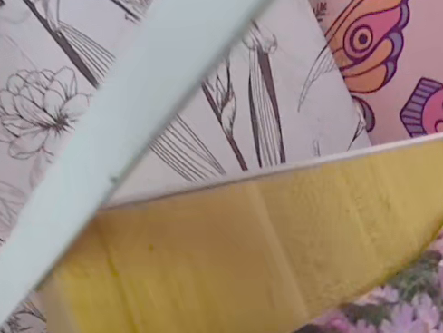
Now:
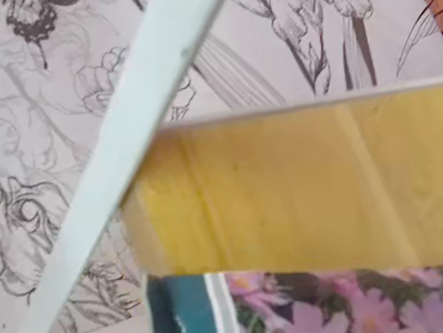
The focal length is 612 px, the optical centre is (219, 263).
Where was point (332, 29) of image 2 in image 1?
[239, 61]
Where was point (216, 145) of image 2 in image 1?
[133, 226]
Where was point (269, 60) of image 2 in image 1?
hidden
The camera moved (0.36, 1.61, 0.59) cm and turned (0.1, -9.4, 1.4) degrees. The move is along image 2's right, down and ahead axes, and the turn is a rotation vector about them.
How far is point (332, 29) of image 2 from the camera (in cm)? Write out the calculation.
Same point in image 1: (239, 61)
Lens distortion: small, but non-square pixels can throw off triangulation
Estimated depth: about 40.8 cm
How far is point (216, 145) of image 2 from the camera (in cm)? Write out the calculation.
Same point in image 1: (133, 226)
Lens distortion: small, but non-square pixels can throw off triangulation
Estimated depth: about 12.6 cm
